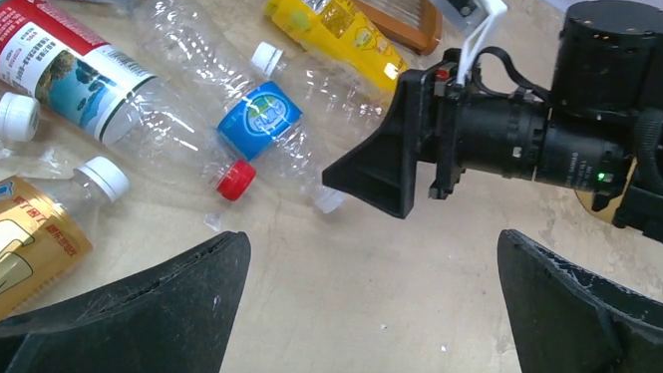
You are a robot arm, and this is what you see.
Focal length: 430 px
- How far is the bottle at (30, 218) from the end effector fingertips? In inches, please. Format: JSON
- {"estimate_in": 8.6}
